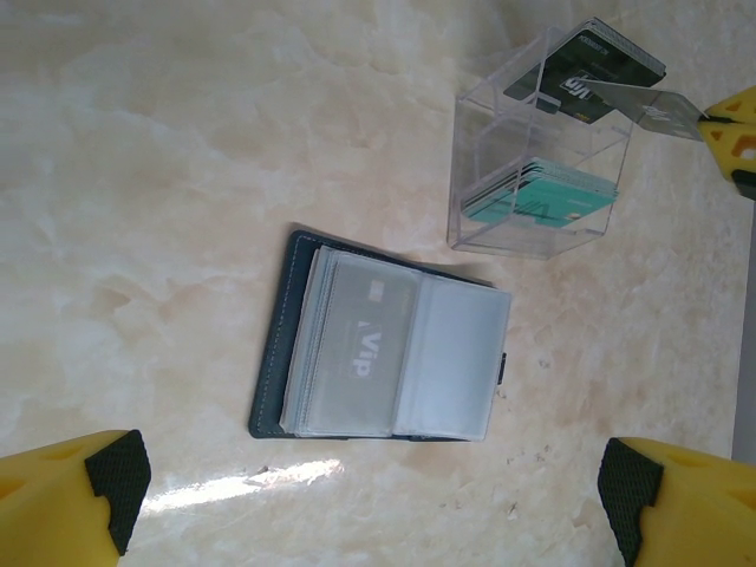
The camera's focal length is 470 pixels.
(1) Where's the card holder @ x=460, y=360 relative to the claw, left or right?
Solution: Right, I think.
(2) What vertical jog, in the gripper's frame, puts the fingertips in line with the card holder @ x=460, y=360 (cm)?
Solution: It's 9.3 centimetres down.
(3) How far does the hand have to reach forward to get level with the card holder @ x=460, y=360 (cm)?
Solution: About 16.6 centimetres along the axis.
